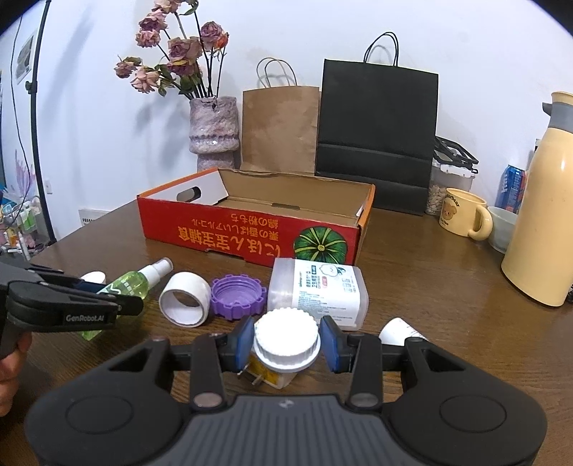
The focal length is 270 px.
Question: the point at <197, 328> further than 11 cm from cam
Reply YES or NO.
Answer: YES

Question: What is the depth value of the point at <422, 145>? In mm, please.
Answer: 471 mm

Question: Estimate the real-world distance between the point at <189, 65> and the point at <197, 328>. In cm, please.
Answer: 56.0 cm

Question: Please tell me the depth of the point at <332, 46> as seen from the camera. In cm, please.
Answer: 50.4 cm

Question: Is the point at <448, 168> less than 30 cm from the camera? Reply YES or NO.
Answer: NO

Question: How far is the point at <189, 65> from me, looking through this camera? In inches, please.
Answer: 17.6 in

